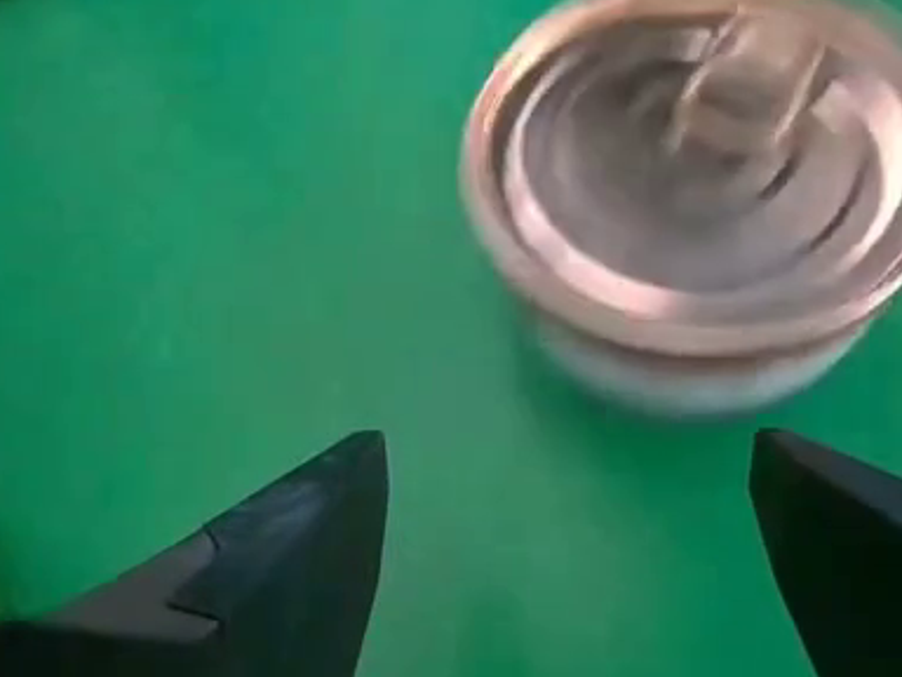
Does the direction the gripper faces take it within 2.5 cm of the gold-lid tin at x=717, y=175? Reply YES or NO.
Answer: NO
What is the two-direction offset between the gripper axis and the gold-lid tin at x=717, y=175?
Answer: Move the gripper 2.4 cm to the right and 3.6 cm up.
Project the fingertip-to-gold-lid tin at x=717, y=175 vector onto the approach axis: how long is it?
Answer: Something like 3.3 cm.
